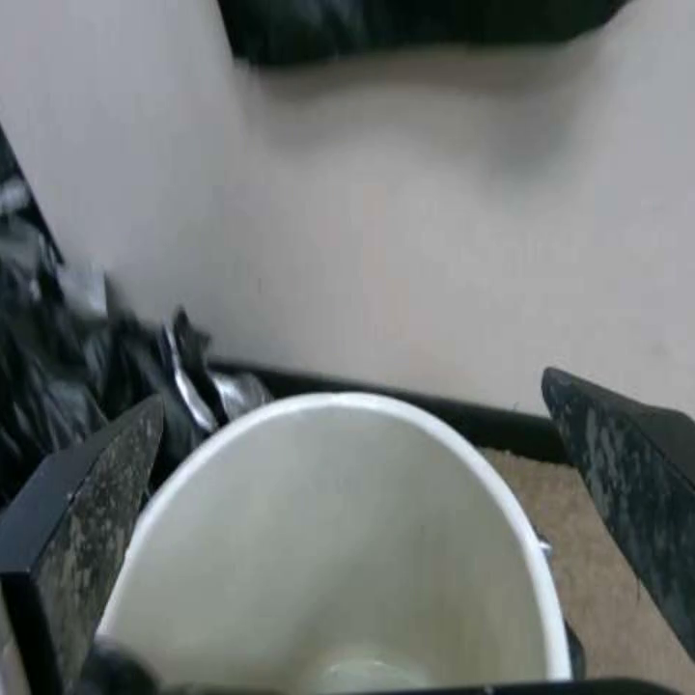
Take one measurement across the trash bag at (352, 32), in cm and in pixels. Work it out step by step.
Real span ~ 27.7 cm
Edges: (227, 32), (582, 32)
Span in the image = 582 - 227 = 355 px
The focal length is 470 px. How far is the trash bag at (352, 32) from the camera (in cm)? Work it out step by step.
Depth = focal length * real span / span in the image = 470 * 27.7 / 355 = 36.7 cm
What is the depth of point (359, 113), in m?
0.443
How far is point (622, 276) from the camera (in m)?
0.431
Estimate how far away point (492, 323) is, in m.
0.512
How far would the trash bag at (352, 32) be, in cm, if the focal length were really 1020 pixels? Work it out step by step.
Depth = focal length * real span / span in the image = 1020 * 27.7 / 355 = 79.6 cm
